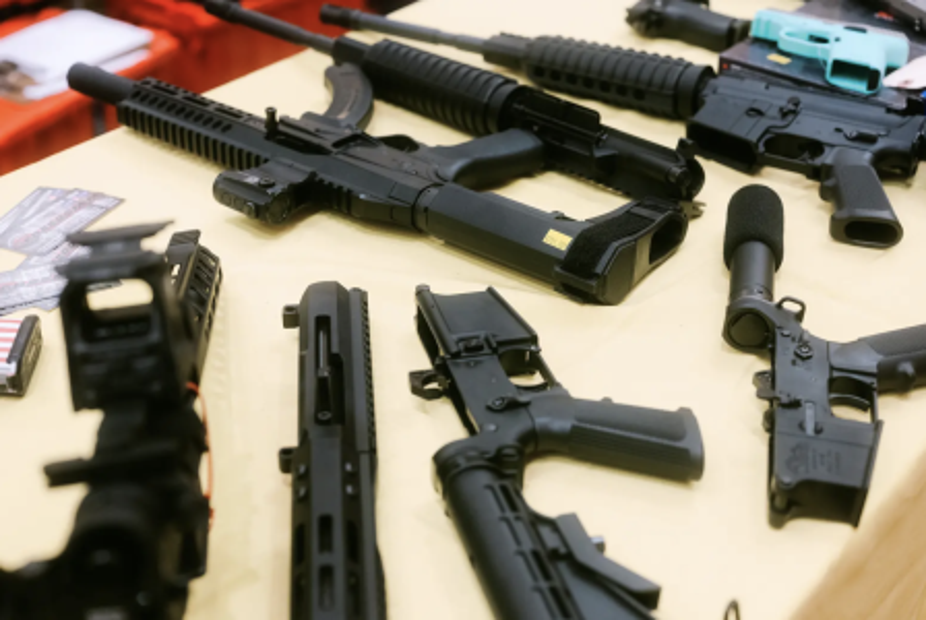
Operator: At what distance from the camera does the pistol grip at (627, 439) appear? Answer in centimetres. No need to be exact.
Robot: 94 centimetres.
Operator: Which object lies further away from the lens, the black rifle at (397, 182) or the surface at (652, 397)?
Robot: The black rifle at (397, 182).
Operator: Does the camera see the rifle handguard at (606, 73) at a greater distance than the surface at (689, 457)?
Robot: Yes.
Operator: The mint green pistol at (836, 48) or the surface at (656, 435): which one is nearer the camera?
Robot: The surface at (656, 435).
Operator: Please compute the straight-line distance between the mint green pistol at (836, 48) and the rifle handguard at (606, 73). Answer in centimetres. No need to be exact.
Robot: 22 centimetres.
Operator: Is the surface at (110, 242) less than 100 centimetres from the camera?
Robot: Yes.
